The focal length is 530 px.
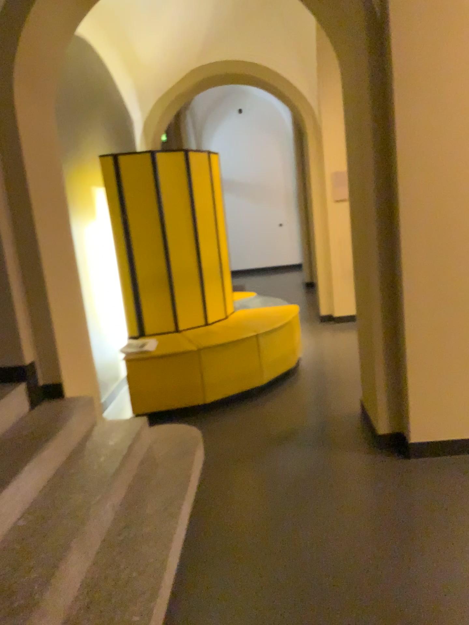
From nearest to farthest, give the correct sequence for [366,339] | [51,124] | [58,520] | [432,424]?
1. [58,520]
2. [432,424]
3. [366,339]
4. [51,124]

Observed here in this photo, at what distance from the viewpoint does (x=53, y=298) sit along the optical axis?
10.0ft

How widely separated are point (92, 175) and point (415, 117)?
271 centimetres

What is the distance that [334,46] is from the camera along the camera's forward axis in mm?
2701

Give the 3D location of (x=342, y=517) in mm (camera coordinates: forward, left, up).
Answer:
(2402, -496, -969)

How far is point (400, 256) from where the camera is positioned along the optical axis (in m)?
2.72

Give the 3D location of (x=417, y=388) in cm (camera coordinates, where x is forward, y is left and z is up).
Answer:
(279, -98, -44)

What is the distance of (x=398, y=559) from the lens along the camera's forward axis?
6.88 ft

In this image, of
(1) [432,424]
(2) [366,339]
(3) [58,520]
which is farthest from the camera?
(2) [366,339]

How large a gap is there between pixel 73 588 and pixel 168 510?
22.8 inches

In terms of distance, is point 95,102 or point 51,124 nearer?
point 51,124

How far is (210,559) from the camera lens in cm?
221

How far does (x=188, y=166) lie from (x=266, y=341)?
5.14ft

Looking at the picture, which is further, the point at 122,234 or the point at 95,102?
the point at 95,102

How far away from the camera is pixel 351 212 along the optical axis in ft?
9.84

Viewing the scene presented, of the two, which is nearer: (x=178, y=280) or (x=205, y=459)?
(x=205, y=459)

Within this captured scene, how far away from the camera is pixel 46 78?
10.1 feet

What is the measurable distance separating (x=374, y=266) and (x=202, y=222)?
1.93 m

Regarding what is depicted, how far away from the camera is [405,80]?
251cm

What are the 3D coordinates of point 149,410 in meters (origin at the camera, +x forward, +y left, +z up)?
(3.71, 0.60, -0.74)

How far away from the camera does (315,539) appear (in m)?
2.27

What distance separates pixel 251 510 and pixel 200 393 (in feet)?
4.41

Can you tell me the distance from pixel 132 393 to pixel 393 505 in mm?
1918
